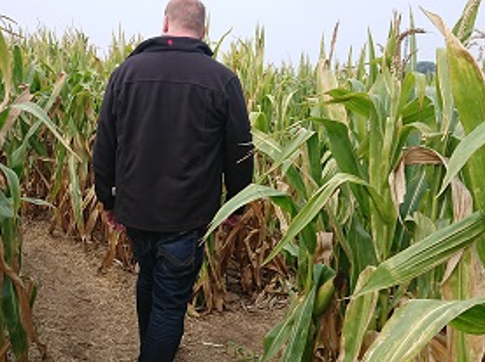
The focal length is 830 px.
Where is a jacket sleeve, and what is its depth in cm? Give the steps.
Pixel: (105, 151)
Edges: (104, 208), (112, 76)
Size in the image = sqrt((112 - 104)^2 + (208 - 76)^2) = 132 px
Physical size ≈ 57.5 cm
Distance = focal length * physical size / size in the image = 830 * 57.5 / 132 = 361.6 cm
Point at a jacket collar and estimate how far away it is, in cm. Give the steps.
Pixel: (172, 44)
Edges: (132, 51), (207, 44)
Size in the image = sqrt((207 - 132)^2 + (51 - 44)^2) = 75 px
Physical size ≈ 30.6 cm
Distance = focal length * physical size / size in the image = 830 * 30.6 / 75 = 338.6 cm
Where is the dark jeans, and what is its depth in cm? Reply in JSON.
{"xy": [161, 306], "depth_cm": 342.5}
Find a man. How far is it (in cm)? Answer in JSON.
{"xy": [170, 181], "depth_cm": 332.9}
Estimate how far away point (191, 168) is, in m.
3.346
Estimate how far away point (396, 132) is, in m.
2.226
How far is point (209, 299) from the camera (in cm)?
445.8
